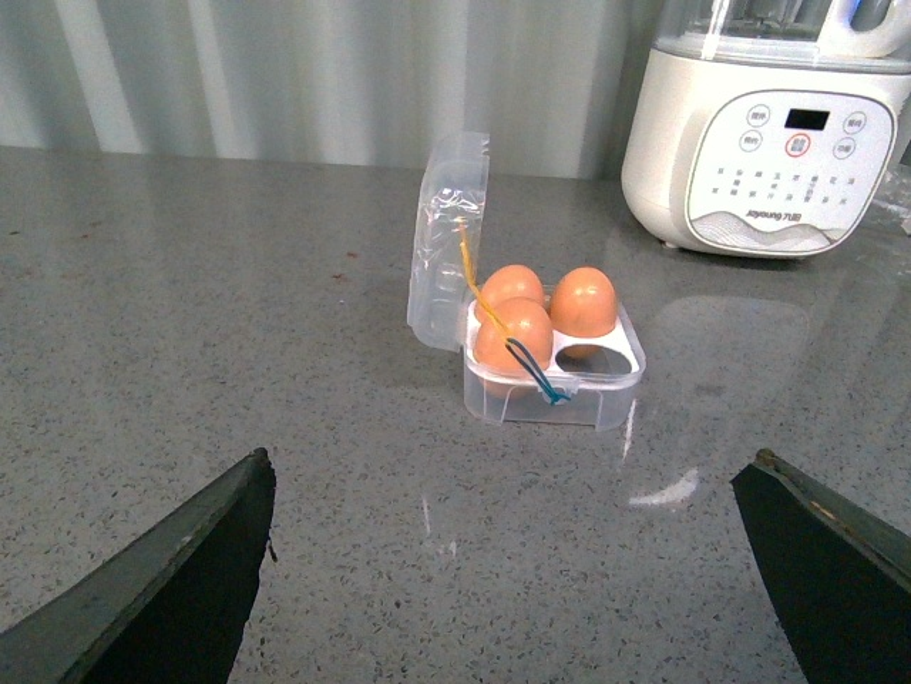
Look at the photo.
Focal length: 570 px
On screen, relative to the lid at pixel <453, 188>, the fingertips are lower.
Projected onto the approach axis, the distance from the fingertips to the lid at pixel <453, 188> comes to 185 mm.
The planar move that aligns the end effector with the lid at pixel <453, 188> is 9 mm to the left and 3 mm up.
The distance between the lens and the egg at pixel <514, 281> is 342 mm.
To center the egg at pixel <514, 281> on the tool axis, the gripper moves 28 mm to the right and 66 mm down.
